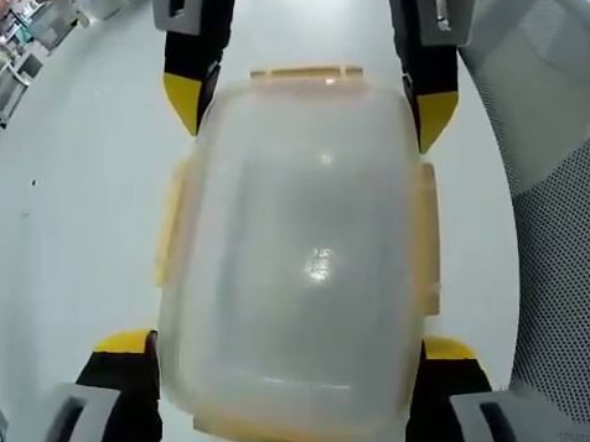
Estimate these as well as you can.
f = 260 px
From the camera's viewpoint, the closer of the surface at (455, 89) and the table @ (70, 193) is the surface at (455, 89).
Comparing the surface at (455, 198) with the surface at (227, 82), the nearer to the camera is the surface at (455, 198).
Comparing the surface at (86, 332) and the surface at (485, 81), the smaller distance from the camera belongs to the surface at (86, 332).
